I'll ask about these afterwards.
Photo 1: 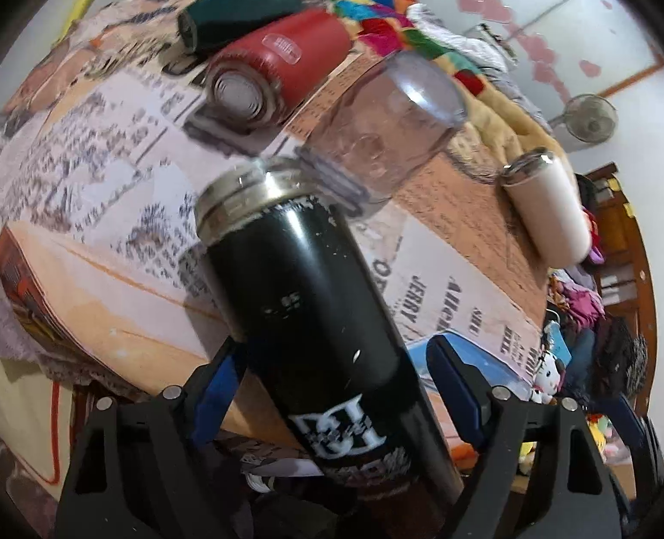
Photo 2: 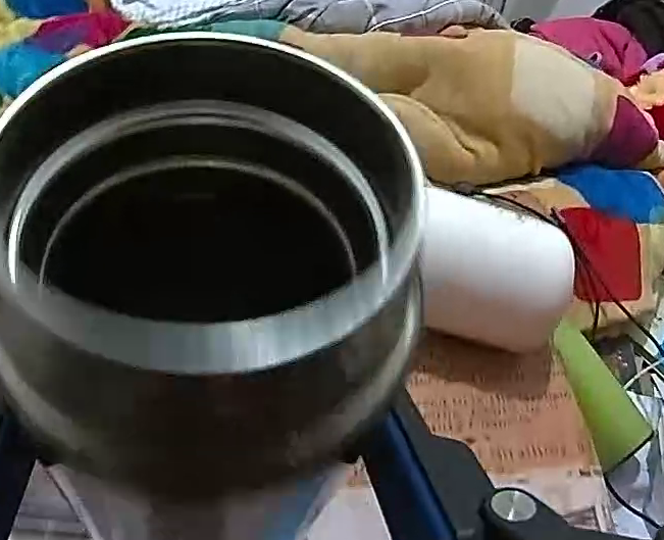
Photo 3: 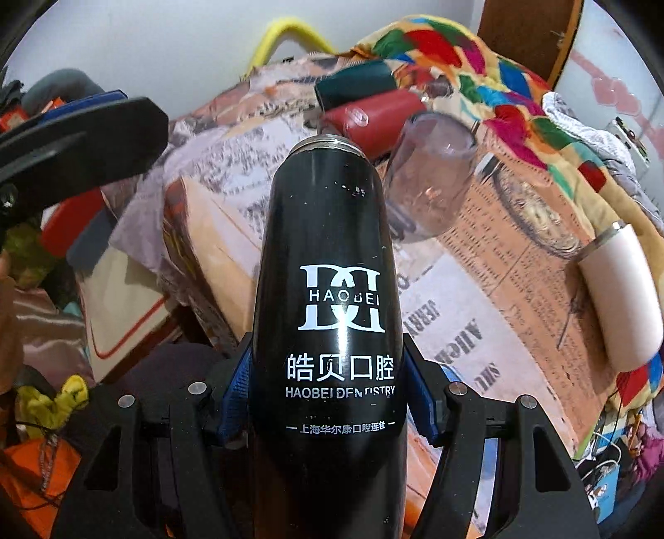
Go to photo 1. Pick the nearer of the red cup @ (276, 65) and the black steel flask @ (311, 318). That would be the black steel flask.
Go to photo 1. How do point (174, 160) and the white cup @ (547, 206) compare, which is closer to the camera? Point (174, 160) sits closer.
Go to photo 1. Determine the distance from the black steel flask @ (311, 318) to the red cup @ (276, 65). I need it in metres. About 0.124 m apart.
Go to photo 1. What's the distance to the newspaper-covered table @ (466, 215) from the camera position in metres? Roughly 0.218 m from the viewpoint.
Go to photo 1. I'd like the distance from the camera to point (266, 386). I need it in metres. Close to 0.093 m.
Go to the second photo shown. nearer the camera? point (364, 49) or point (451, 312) Looks like point (451, 312).
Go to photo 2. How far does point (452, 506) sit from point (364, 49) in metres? 0.763 m or so.
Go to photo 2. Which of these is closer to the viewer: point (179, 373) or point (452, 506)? That's point (179, 373).
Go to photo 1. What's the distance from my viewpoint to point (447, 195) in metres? It's about 0.211 m away.
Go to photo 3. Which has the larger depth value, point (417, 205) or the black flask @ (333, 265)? Point (417, 205) is more distant.
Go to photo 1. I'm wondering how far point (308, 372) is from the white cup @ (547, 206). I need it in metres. Just about 0.296 m.
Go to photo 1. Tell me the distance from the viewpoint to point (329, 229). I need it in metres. Its depth is about 0.092 m.
